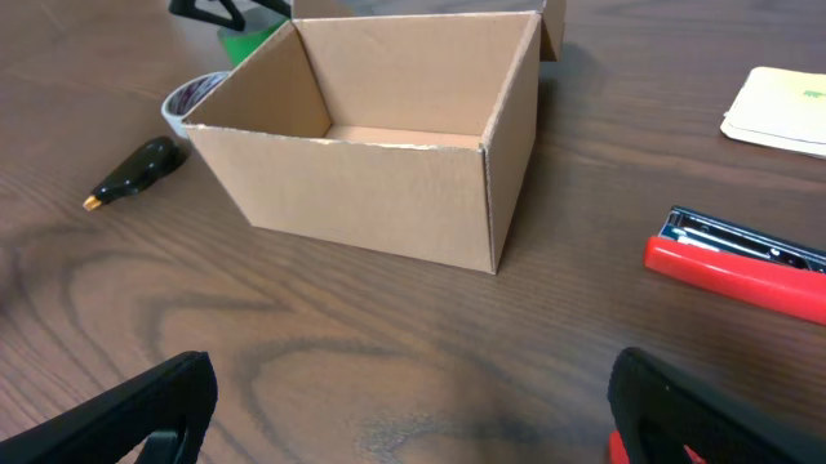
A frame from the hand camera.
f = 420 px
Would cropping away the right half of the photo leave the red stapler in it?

No.

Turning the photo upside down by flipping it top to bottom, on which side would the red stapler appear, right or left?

Right.

